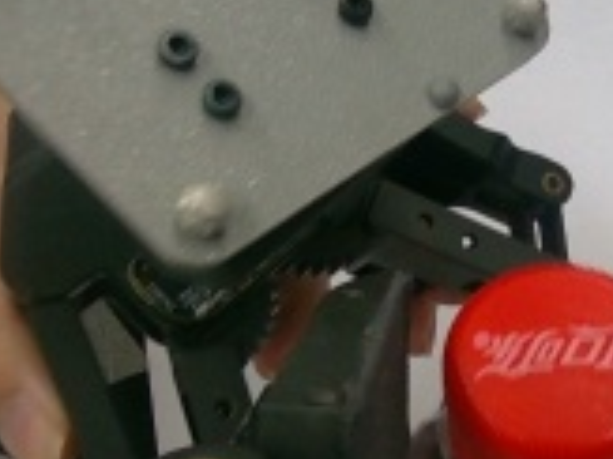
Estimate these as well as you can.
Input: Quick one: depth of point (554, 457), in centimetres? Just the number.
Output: 9.6
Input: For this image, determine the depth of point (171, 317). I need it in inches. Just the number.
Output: 5.7
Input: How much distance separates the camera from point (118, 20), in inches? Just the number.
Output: 3.9
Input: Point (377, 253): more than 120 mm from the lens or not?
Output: yes
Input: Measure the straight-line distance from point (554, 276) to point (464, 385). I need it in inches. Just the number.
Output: 0.8
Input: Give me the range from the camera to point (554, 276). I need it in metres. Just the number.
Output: 0.110
